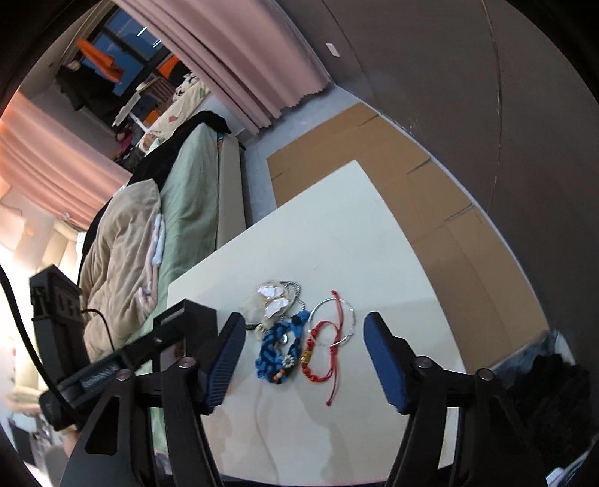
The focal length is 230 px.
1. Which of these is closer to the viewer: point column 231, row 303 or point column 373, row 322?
Point column 373, row 322
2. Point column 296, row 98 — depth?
53.2 in
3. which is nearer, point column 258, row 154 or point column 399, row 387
Point column 399, row 387
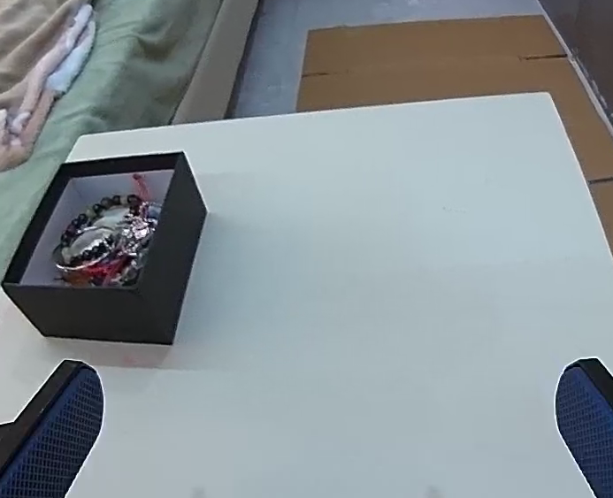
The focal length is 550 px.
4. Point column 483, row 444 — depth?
10.0 in
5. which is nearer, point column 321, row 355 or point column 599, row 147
Point column 321, row 355
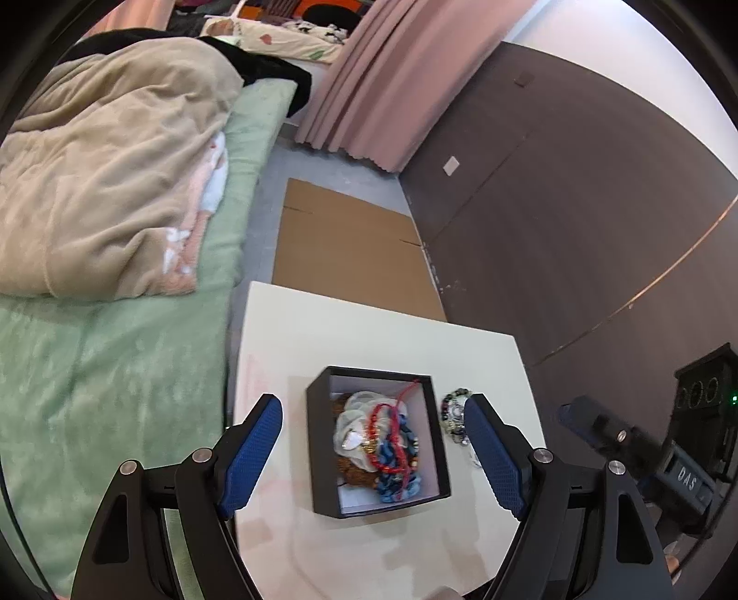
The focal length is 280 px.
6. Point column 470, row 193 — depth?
43.3 in
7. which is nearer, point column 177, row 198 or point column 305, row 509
Point column 305, row 509
